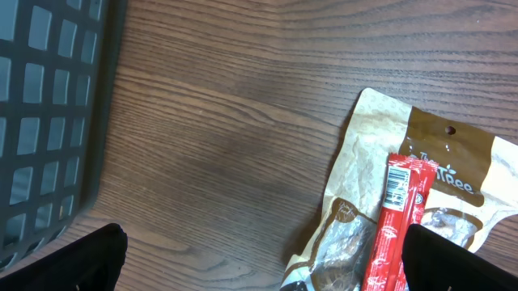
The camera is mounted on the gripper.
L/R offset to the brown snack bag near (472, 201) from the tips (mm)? 168 millimeters right
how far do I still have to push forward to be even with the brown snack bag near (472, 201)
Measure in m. 0.095 meters
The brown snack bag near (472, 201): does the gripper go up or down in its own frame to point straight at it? down
